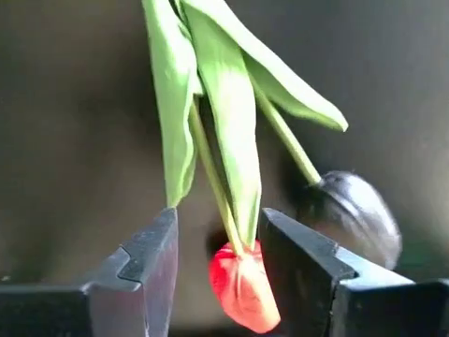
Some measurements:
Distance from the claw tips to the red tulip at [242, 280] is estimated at 3.5 cm.
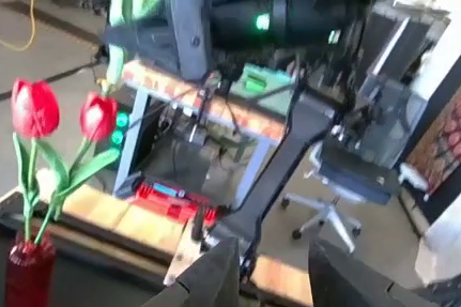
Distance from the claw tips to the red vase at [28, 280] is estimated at 41.9 cm.
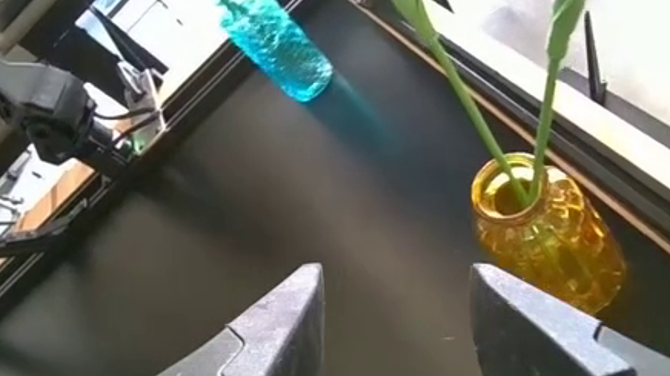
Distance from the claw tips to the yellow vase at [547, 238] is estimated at 14.1 cm.
